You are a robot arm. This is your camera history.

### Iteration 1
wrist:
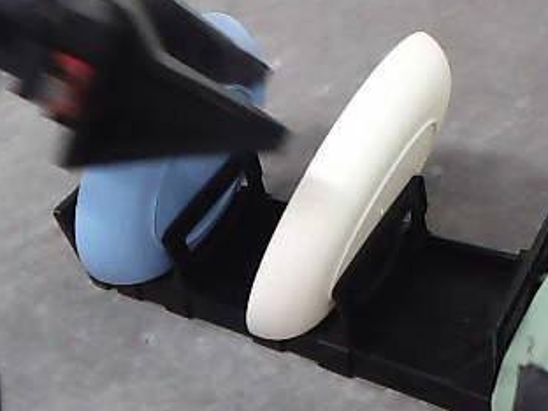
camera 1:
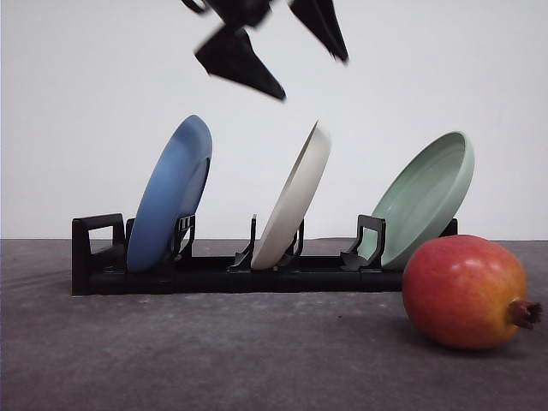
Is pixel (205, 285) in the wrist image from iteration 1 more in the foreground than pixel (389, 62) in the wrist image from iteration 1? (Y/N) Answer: N

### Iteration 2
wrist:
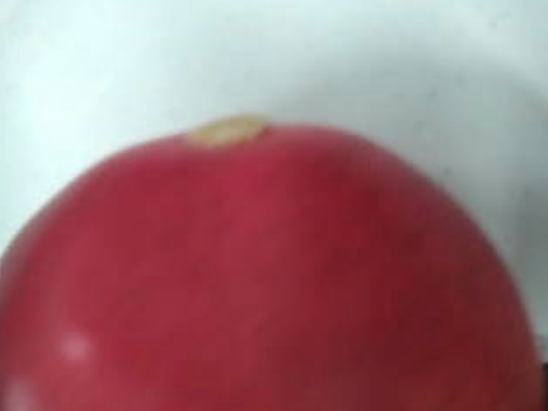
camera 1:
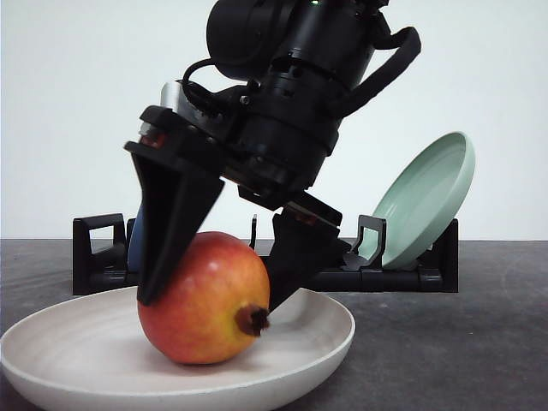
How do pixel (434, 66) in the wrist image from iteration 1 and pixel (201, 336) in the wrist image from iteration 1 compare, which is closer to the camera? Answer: pixel (434, 66) in the wrist image from iteration 1

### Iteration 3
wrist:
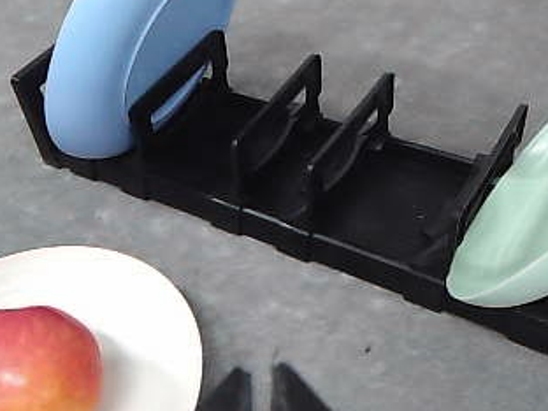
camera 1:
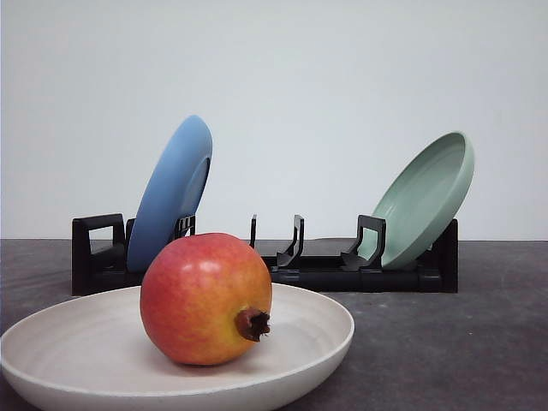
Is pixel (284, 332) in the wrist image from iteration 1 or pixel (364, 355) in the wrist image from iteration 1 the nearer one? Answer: pixel (284, 332) in the wrist image from iteration 1
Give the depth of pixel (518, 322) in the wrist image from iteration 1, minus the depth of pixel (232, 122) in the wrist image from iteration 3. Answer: -0.140m
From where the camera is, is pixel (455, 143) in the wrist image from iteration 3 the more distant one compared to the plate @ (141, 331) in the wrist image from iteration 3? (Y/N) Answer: Y
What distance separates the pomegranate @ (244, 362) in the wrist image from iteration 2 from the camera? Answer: approx. 0.079m
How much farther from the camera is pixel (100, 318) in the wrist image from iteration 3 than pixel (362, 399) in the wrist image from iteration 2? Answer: 0.402m
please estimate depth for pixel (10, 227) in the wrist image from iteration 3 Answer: approx. 0.555m
